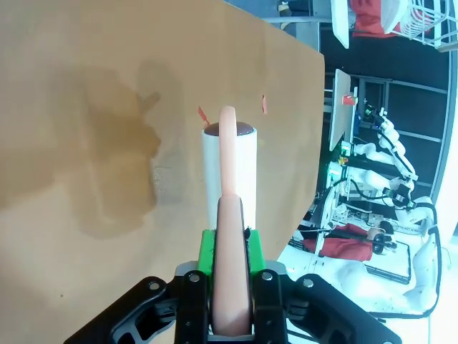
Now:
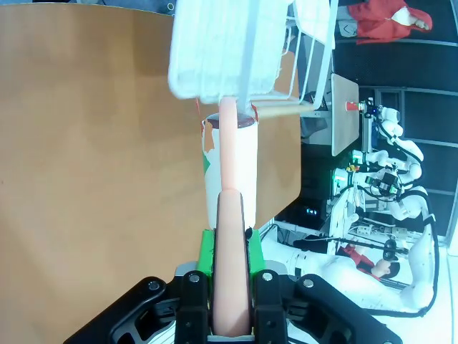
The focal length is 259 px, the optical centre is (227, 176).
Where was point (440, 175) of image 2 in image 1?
[418, 167]
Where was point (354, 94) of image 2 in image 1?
[348, 88]
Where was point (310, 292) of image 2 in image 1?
on the gripper
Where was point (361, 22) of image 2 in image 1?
[360, 16]
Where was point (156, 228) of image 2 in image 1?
hidden
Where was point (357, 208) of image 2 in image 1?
[341, 197]
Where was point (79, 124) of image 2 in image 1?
[163, 179]
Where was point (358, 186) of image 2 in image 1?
[351, 180]
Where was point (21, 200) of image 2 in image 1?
[94, 307]
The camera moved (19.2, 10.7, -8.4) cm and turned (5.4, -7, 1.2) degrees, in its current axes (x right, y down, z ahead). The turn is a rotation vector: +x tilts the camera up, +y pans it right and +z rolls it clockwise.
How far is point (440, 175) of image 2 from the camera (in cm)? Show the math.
Same point in image 1: (418, 167)
Lens distortion: too large to triangulate
Estimated depth ≈ 343.7 cm
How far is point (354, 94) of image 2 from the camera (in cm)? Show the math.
Same point in image 1: (348, 88)
Lens distortion: too large to triangulate
Estimated depth ≈ 222.7 cm
